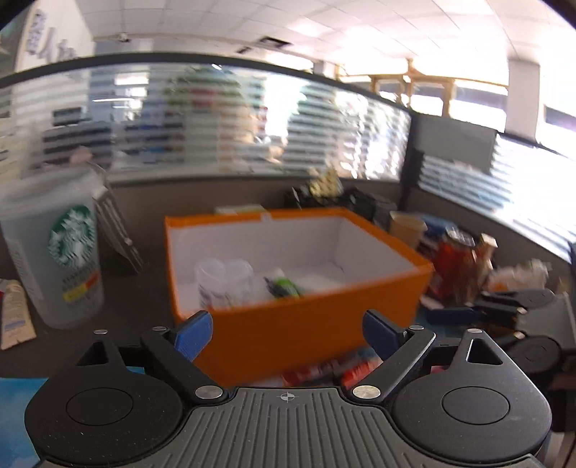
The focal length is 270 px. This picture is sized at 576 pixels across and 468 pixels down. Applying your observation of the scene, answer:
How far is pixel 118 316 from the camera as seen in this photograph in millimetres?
292

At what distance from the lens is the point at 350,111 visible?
54.3 centimetres

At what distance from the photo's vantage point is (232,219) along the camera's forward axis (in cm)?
36.5

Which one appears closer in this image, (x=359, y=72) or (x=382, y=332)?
(x=382, y=332)

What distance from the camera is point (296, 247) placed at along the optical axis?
43.5 cm

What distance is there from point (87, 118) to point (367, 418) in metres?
0.49

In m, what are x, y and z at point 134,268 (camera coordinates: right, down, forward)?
(-0.243, 0.031, 0.372)

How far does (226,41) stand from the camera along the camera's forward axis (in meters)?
3.74

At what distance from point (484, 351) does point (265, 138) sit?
491mm

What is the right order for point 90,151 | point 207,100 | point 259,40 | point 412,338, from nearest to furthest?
point 412,338 → point 90,151 → point 207,100 → point 259,40

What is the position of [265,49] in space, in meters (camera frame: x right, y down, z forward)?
(-0.476, -3.884, 4.168)

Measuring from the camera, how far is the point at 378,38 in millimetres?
2955

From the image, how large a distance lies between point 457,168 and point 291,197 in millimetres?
465

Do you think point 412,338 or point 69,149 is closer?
point 412,338

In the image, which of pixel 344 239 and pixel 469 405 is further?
pixel 344 239

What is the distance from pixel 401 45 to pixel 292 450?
4.64 m

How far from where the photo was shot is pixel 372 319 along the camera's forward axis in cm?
12.2

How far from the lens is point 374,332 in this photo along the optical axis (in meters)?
0.12

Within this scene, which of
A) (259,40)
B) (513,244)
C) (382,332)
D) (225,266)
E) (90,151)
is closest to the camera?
(382,332)

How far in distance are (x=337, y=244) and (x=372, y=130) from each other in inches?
13.15

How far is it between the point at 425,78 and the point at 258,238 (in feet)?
15.34

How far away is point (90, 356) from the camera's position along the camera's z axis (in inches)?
2.72

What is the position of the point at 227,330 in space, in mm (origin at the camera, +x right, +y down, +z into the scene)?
(-48, 62, 195)
